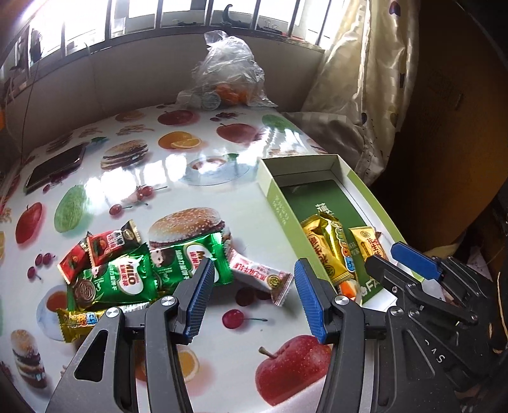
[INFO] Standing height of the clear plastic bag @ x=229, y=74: 160 millimetres
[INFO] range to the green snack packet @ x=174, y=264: 167 millimetres
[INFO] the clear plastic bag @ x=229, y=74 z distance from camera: 354 millimetres
